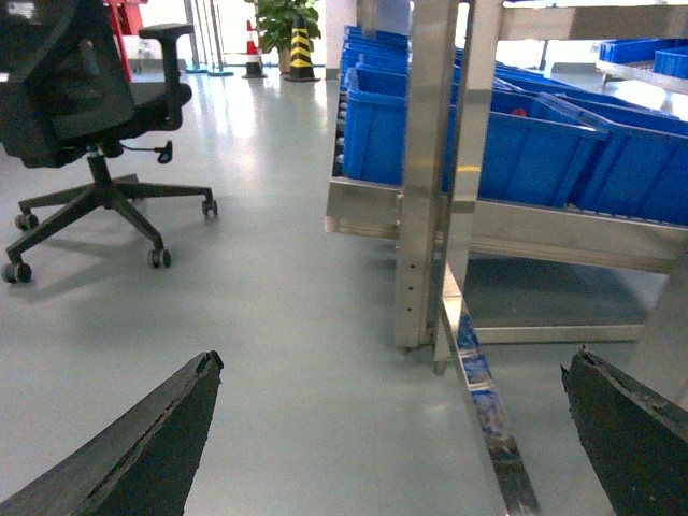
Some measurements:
Tell me the distance from the viewpoint to the steel rack @ (425,173). Tell me briefly. Answer: The steel rack @ (425,173) sits 71.4 centimeters from the camera.
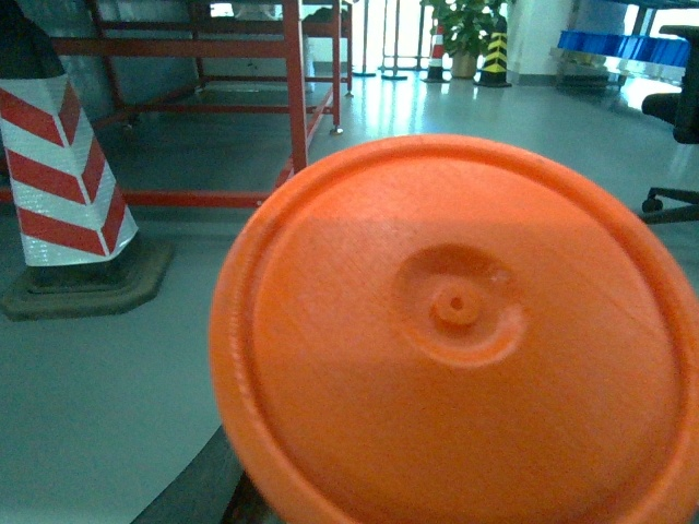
Tell me the distance from the viewpoint to the spot at pixel (427,147). Tell me briefly. Answer: The spot at pixel (427,147) sits 7.1 centimeters from the camera.
